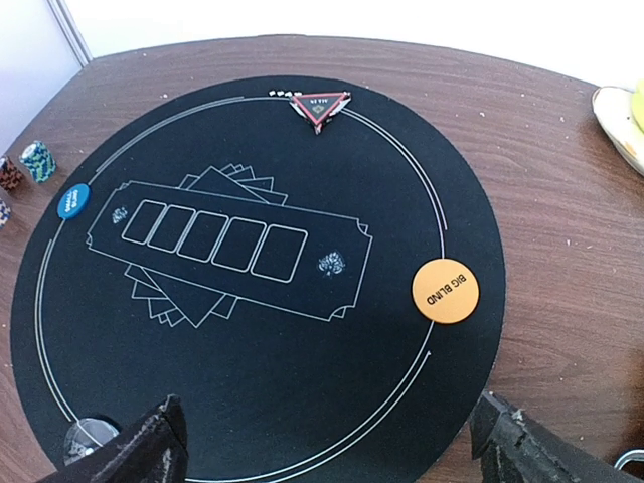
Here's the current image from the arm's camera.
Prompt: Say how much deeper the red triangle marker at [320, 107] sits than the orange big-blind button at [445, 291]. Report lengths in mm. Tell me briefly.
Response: 110 mm farther.

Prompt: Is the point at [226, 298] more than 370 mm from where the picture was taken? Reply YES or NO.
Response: NO

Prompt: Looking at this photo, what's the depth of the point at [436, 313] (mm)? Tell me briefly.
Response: It's roughly 222 mm from the lens.

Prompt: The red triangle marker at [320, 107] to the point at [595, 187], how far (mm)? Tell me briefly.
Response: It's about 302 mm.

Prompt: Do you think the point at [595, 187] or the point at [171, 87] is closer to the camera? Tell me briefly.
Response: The point at [595, 187] is closer to the camera.

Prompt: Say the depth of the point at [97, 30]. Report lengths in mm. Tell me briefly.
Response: The point at [97, 30] sits about 527 mm away.

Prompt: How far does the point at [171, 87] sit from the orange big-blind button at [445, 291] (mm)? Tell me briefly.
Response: 447 mm or so.

